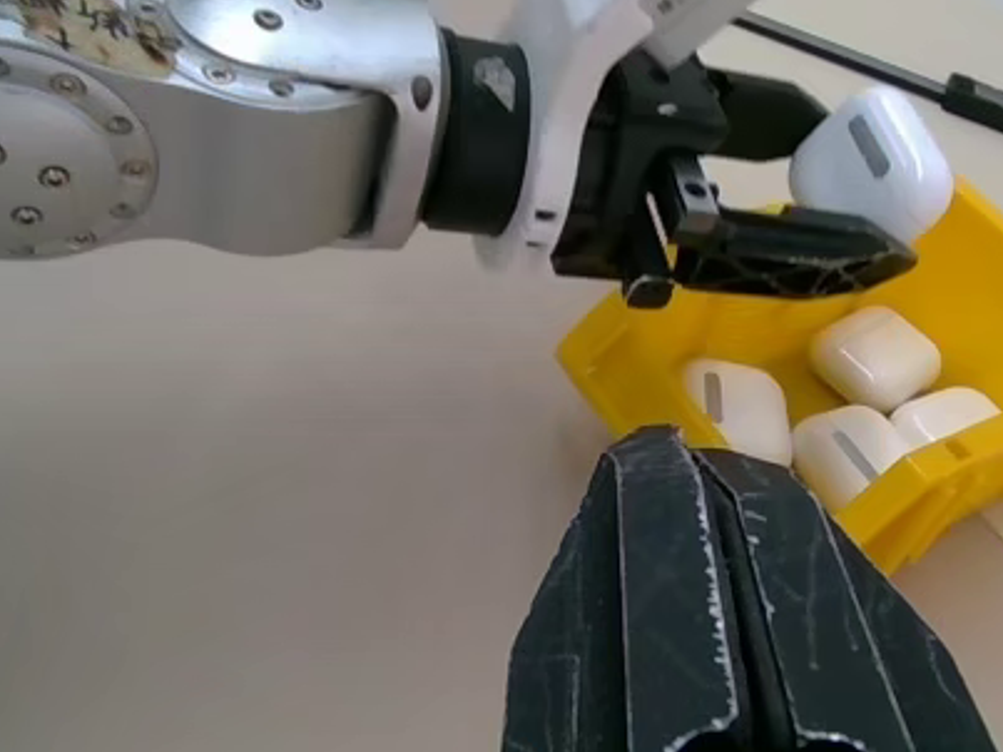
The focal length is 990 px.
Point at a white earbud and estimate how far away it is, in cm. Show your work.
Pixel: (740, 399)
Edge pixels: (708, 360), (790, 457)
Apparent size = sqrt((790 - 708)^2 + (457 - 360)^2) = 127 px
Actual size ≈ 4.3 cm
Depth = focal length * actual size / apparent size = 990 * 4.3 / 127 = 33.5 cm
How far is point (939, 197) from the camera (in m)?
0.273
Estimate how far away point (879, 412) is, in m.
0.359
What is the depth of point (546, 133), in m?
0.223
